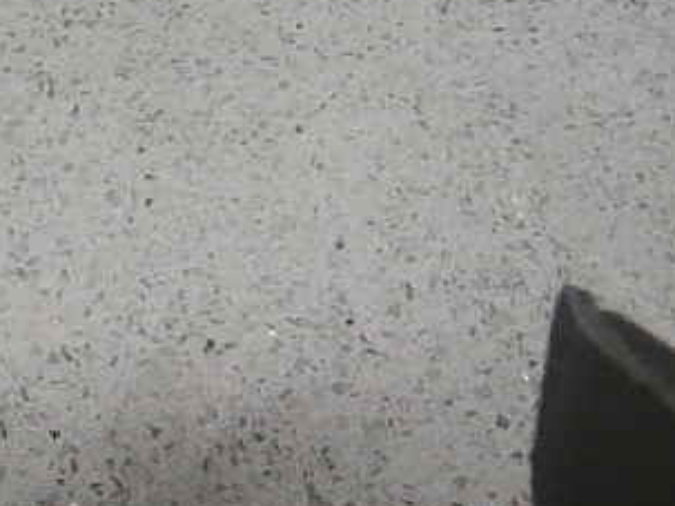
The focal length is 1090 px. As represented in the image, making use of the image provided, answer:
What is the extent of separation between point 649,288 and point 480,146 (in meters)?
0.053

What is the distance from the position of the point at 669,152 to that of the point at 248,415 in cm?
13.1

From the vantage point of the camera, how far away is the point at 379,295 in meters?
0.265

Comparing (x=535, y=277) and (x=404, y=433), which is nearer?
(x=404, y=433)

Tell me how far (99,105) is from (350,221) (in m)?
0.071

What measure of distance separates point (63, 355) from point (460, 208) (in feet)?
0.339

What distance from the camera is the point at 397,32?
0.971 feet

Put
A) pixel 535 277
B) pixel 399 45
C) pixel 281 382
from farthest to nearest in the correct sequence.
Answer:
pixel 399 45 → pixel 535 277 → pixel 281 382

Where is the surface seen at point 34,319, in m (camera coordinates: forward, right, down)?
(0.250, -0.070, 0.015)

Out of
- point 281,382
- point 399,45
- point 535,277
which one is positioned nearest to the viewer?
point 281,382

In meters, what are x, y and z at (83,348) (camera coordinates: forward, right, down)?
(0.249, -0.058, 0.022)

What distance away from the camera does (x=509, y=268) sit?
0.896ft

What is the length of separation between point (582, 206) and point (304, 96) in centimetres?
7.6

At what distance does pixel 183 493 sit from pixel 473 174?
107mm

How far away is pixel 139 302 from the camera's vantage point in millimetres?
255

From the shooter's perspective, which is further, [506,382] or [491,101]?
[491,101]

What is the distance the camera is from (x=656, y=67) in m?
0.303

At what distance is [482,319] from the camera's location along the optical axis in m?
0.267

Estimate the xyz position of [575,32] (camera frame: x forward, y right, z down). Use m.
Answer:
(0.304, 0.066, -0.061)

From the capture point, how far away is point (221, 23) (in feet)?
0.946

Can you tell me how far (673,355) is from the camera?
0.339 feet

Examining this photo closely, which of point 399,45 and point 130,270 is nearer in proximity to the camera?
point 130,270

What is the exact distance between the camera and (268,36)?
0.948 feet
